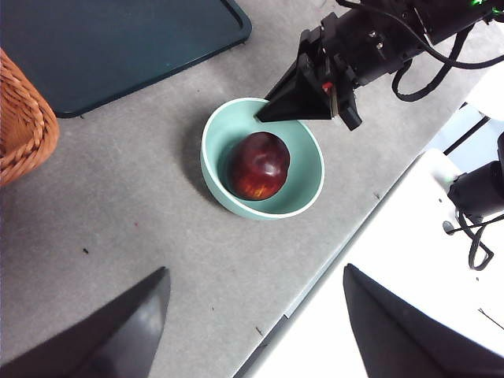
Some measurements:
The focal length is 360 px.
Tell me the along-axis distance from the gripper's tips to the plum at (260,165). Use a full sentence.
Counting only the direction the gripper points, the plum at (260,165) is ahead of the jaw tips by 0.197 metres.
